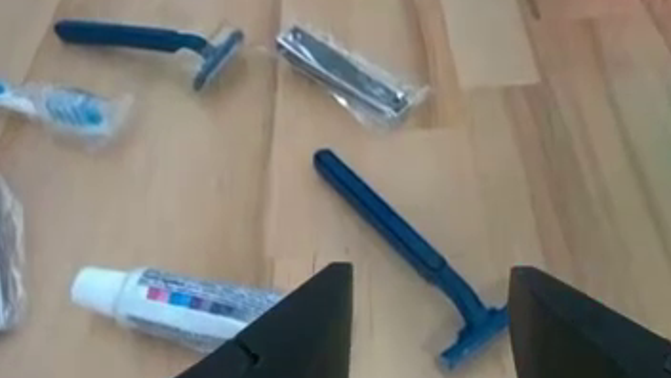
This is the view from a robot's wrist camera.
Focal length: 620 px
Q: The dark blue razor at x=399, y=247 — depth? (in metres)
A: 0.242 m
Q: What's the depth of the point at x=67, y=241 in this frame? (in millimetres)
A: 272 mm
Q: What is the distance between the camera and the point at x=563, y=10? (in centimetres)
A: 33.7 cm
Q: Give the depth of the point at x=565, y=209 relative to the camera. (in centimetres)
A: 25.4 cm
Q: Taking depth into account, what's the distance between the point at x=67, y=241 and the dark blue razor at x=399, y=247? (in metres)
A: 0.141 m
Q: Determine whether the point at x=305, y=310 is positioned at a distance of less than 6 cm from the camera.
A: No
